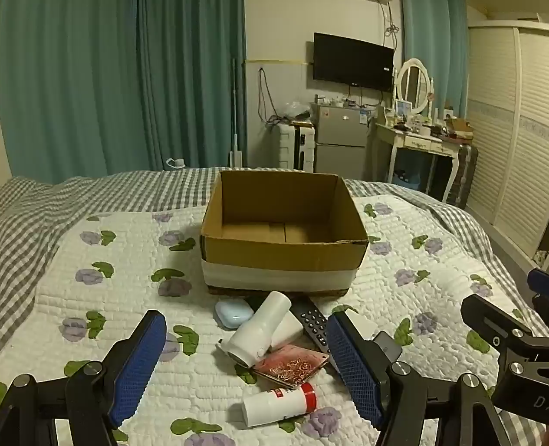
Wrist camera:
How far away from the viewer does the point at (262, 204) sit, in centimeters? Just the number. 50.2
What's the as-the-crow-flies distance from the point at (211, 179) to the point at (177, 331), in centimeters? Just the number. 43.0
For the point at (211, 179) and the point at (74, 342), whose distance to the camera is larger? point at (211, 179)
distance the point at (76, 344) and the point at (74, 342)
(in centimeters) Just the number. 0.4
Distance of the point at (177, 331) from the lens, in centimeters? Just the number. 30.4
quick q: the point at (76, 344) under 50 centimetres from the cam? yes
